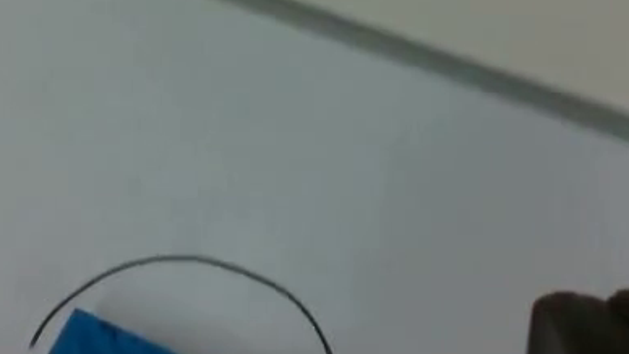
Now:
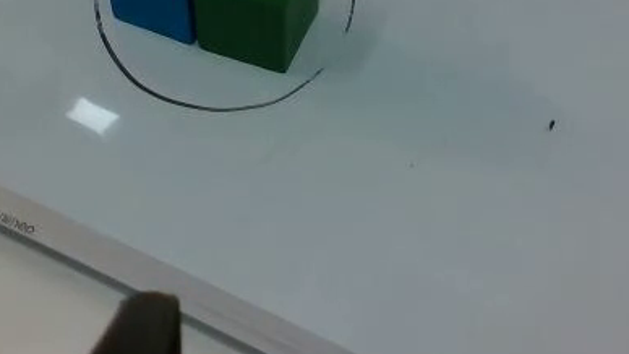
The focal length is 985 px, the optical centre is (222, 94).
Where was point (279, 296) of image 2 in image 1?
out of view
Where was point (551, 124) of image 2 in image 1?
out of view
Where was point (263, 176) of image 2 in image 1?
out of view
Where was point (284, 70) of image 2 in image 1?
out of view
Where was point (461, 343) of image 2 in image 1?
out of view
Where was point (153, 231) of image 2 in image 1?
out of view
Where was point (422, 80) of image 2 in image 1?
out of view
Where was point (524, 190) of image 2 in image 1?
out of view
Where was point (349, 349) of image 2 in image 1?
out of view
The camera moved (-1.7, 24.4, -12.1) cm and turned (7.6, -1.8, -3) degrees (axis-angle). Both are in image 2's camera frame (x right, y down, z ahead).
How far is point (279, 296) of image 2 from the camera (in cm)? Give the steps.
Same point in image 1: out of view, so can't triangulate
Depth ≈ 41.8 cm
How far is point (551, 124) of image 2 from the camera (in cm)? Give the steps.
Same point in image 1: out of view, so can't triangulate
Depth ≈ 47.0 cm
